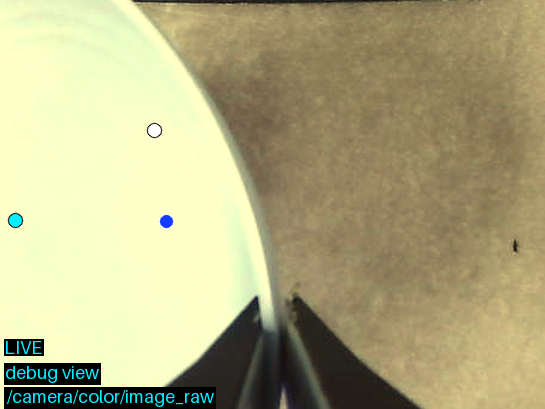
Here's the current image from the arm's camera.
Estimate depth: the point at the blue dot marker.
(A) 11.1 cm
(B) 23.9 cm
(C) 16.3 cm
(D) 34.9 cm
(C) 16.3 cm
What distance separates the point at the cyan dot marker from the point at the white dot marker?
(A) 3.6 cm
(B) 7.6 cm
(B) 7.6 cm
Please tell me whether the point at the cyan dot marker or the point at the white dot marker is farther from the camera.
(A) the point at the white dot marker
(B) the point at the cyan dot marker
(B) the point at the cyan dot marker
